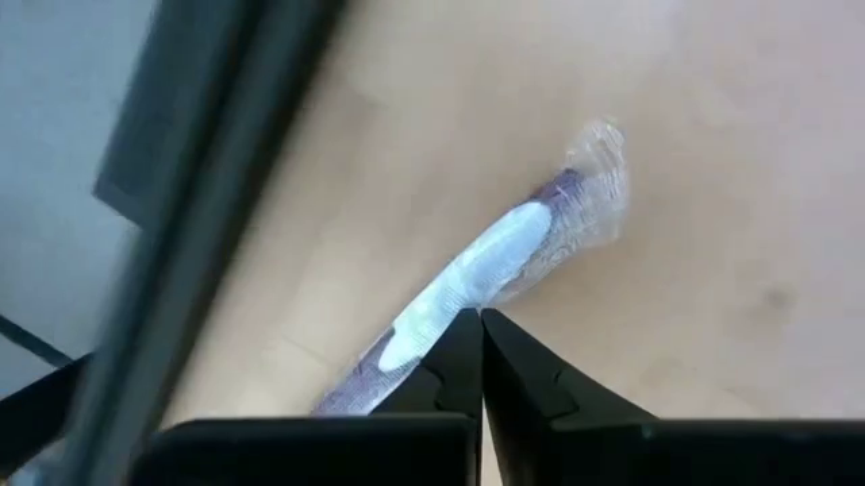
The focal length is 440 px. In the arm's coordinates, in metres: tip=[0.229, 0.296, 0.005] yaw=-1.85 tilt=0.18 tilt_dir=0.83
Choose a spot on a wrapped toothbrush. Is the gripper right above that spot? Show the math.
Wrapped toothbrush: at (488, 263)
Where the gripper would land: (479, 306)
Error right in the picture ≈ 0.002 m
Error up in the picture ≈ 0.013 m
Picture right, in the arm's axes = (cos(yaw), sin(yaw)) = (cos(-1.85), sin(-1.85)) = (-0.276, -0.961)
Picture up, in the arm's axes = (-sin(yaw), cos(yaw)) = (0.961, -0.276)
Move = error right × picture right + error up × picture up = 0.002 × (-0.276, -0.961) + 0.013 × (0.961, -0.276) = (0.012, -0.006) m
Goal = tip + move = (0.229, 0.296) + (0.012, -0.006) = (0.241, 0.290) m
Length of the move = √(0.012² + (-0.006)²) = 0.013 m
Lined up (within 0.02 m)? 0.013 < 0.02, so yes
